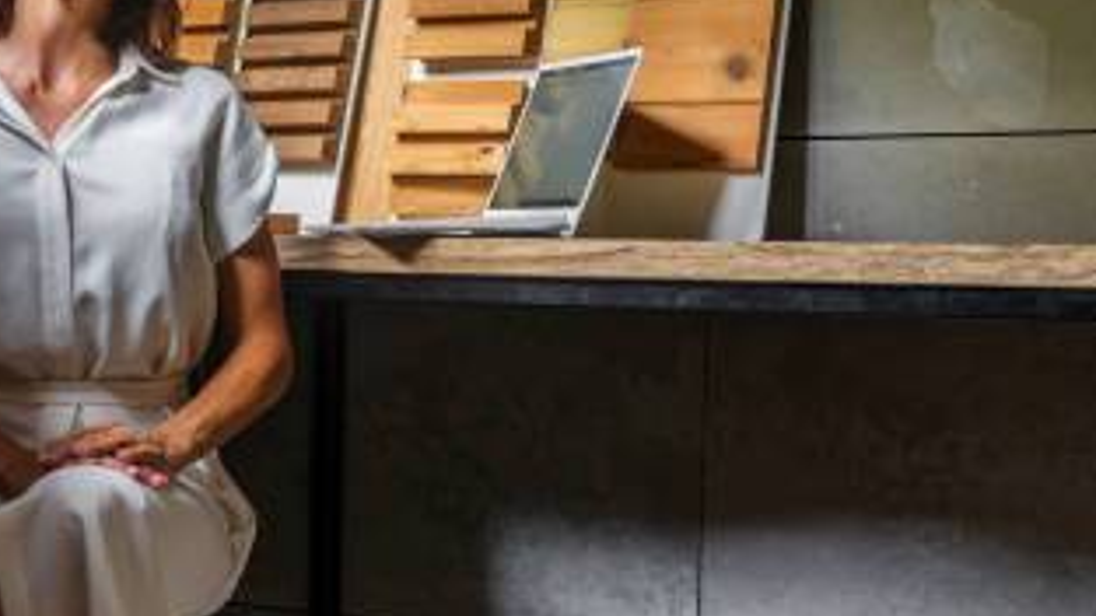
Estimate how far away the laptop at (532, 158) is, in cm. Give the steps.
Opposite edges: (396, 243), (640, 51)
Actual span ≈ 36.7 cm
Span in pixels = sqrt((640 - 396)^2 + (243 - 51)^2) = 310 px
Focal length ≈ 2690 px
Distance = focal length * actual span / span in pixels = 2690 * 36.7 / 310 = 318.5 cm
